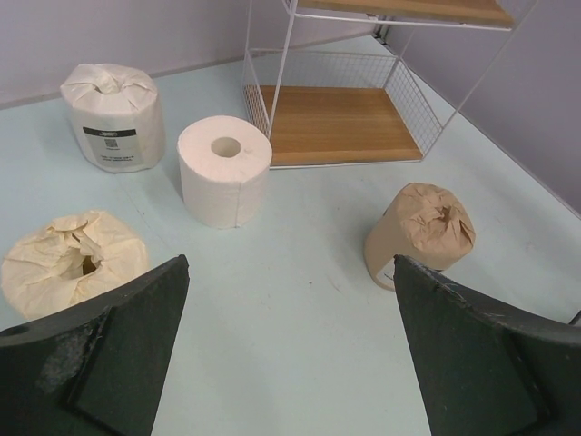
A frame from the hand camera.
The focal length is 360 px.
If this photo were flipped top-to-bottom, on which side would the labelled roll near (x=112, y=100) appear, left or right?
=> left
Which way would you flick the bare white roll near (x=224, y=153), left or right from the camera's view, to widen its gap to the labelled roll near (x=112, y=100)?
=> right
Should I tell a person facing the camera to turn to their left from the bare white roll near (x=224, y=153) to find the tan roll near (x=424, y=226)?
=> yes
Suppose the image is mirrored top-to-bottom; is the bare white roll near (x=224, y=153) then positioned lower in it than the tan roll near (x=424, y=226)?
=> yes
